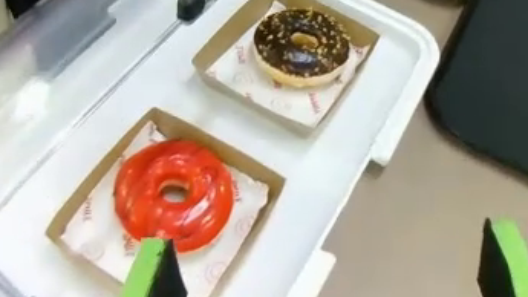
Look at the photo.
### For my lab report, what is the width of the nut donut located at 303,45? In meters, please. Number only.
0.092

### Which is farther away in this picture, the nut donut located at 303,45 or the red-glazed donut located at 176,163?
nut donut

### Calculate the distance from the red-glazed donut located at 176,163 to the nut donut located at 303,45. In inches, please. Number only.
7.1

